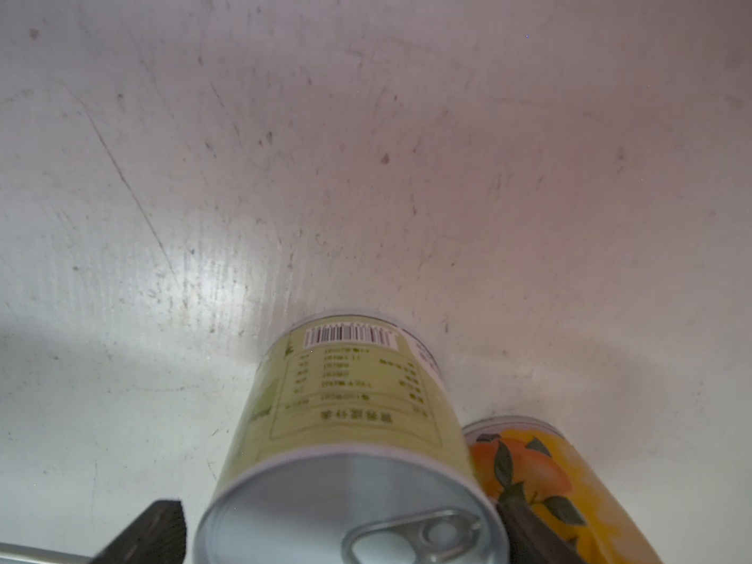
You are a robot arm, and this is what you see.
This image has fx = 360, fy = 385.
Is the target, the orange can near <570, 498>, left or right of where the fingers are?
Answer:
right
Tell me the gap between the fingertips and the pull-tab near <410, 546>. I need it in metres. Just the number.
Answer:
0.021
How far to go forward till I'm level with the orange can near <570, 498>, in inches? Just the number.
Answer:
0.6
